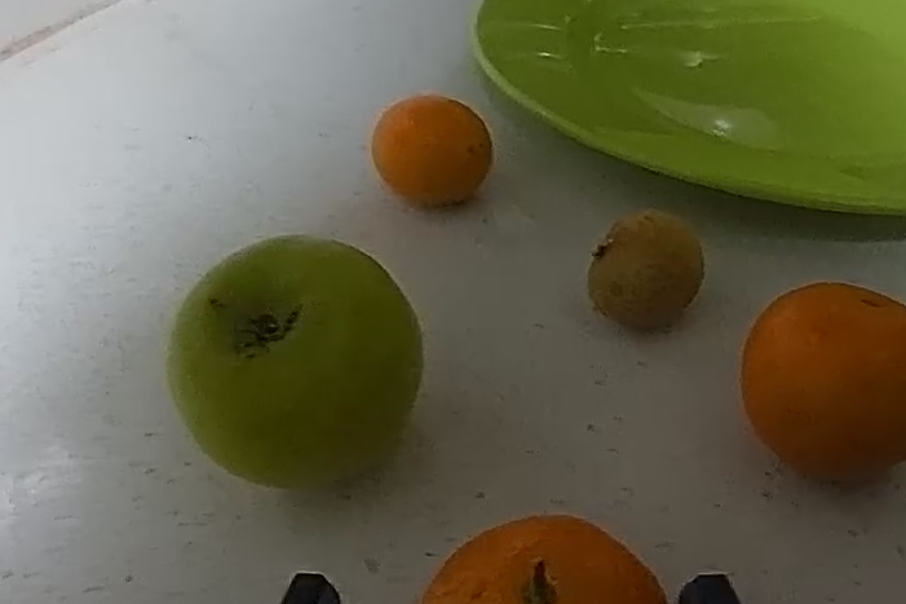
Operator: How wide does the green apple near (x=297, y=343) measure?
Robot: About 1.8 inches, judging by the image.
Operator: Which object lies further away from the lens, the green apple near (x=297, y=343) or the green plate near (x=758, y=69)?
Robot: I think the green plate.
